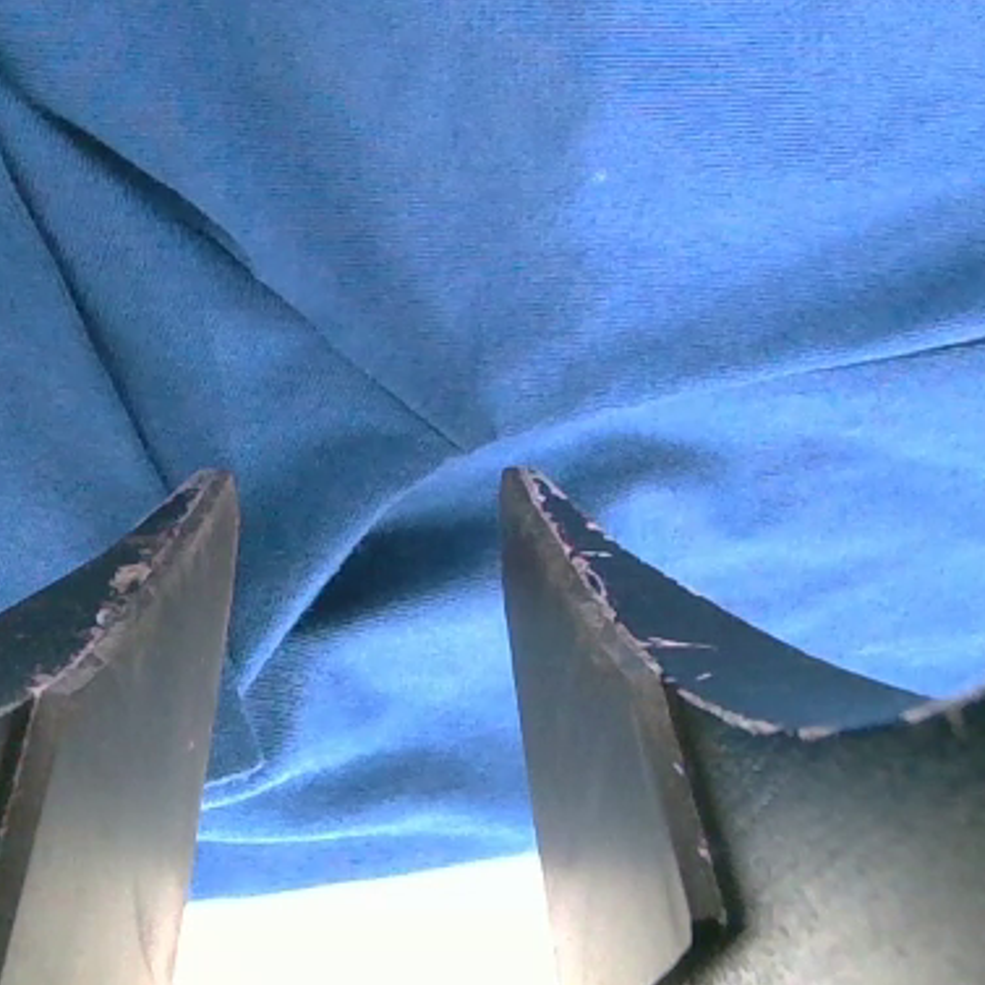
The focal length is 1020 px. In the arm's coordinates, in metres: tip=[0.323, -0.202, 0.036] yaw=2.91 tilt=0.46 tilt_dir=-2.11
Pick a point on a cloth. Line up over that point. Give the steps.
Cloth: at (698, 155)
Spot straight below the gripper: (359, 484)
Offset right in the image ≈ 0.051 m
Offset up in the image ≈ 0.045 m
Image right, in the arm's axes = (cos(yaw), sin(yaw)) = (cos(2.91), sin(2.91)) = (-0.973, 0.230)
Image up, in the arm's axes = (-sin(yaw), cos(yaw)) = (-0.230, -0.973)
Move = offset right * image right + offset up * image up = 0.051 * (-0.973, 0.230) + 0.045 * (-0.230, -0.973) = (-0.060, -0.032) m
New position = tip + move = (0.323, -0.202) + (-0.060, -0.032) = (0.263, -0.234) m
Length of the move = sqrt((-0.060)^2 + (-0.032)^2) = 0.068 m
Already lined up (within 0.02 m)? 0.068 >= 0.02, so no
